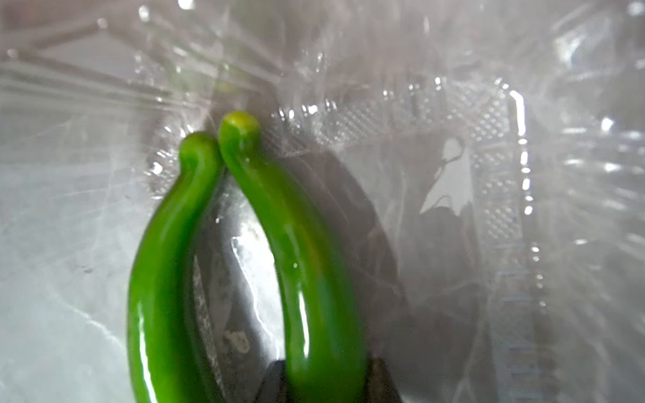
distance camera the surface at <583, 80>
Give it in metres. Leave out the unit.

0.077

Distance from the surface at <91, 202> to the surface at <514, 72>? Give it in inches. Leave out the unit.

4.8

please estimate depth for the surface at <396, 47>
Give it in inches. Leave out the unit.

3.4

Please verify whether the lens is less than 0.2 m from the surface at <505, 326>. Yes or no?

Yes

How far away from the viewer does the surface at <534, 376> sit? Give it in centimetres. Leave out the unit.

9.3

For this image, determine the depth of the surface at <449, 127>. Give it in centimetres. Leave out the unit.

8.6

